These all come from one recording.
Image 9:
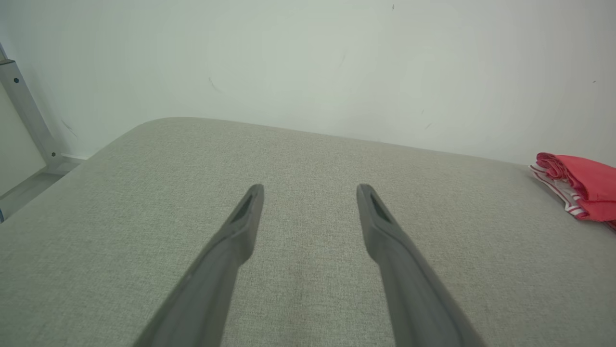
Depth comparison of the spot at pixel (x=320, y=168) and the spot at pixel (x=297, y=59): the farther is the spot at pixel (x=297, y=59).
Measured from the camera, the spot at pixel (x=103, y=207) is 0.25m away.
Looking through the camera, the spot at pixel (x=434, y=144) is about 0.64m away.
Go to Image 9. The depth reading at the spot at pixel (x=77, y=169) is 0.31m.
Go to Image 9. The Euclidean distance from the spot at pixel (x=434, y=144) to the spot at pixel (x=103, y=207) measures 0.70m.
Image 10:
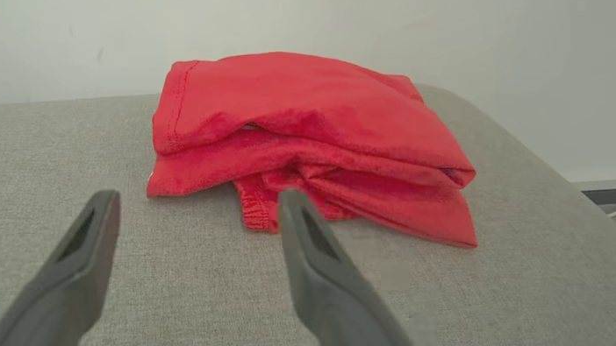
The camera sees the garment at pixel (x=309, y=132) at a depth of 0.28m.
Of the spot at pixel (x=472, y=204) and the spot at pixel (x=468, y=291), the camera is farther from the spot at pixel (x=472, y=204).
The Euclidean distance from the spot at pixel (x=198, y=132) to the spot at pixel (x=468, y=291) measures 0.19m.
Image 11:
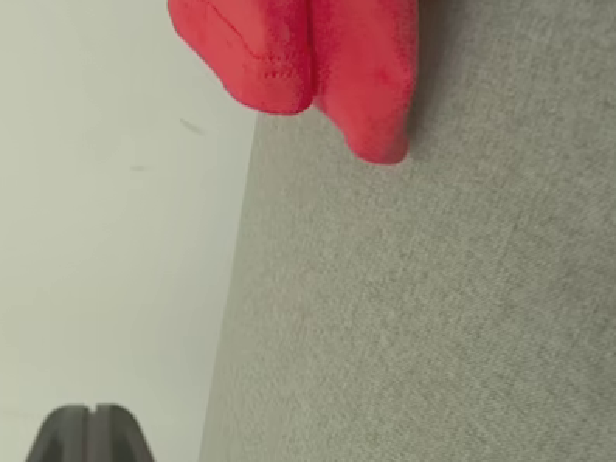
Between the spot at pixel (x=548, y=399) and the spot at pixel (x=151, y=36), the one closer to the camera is the spot at pixel (x=548, y=399).
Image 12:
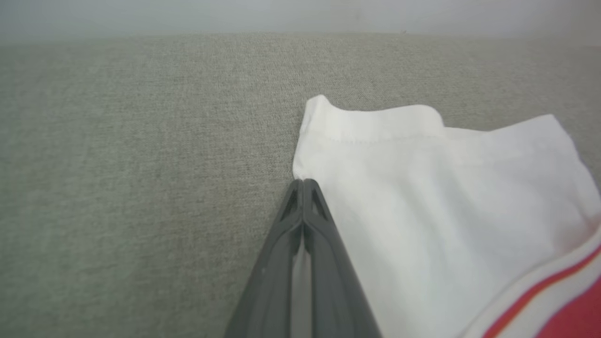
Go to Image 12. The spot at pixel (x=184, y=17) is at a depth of 0.25m.
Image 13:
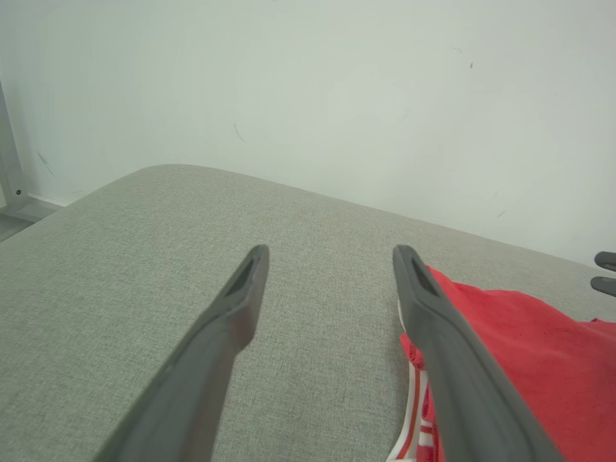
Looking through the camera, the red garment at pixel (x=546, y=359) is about 0.20m away.
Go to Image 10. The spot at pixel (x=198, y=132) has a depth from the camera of 0.27m.
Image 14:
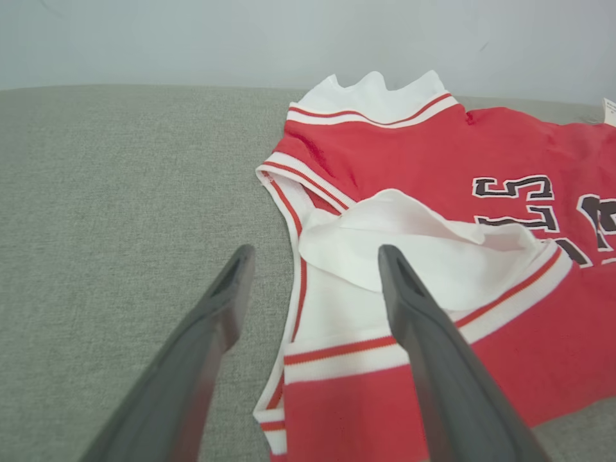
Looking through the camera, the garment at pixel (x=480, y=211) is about 0.20m away.
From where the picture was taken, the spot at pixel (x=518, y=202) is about 0.21m away.
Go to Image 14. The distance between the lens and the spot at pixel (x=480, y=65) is 0.45m.
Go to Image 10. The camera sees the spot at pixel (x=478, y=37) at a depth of 0.66m.
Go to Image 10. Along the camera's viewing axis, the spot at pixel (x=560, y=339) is 0.26m out.
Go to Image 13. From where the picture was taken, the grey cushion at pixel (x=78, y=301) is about 0.24m away.
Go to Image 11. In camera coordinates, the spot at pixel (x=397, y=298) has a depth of 0.24m.
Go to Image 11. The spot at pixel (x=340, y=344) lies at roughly 0.27m from the camera.
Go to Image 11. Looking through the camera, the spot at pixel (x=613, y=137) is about 0.17m away.
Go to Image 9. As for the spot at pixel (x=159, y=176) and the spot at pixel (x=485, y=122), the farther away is the spot at pixel (x=485, y=122).
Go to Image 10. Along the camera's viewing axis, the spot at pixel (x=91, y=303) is 0.08m out.
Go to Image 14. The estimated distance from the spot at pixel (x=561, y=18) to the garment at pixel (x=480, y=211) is 0.43m.
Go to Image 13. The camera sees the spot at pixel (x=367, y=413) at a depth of 0.20m.
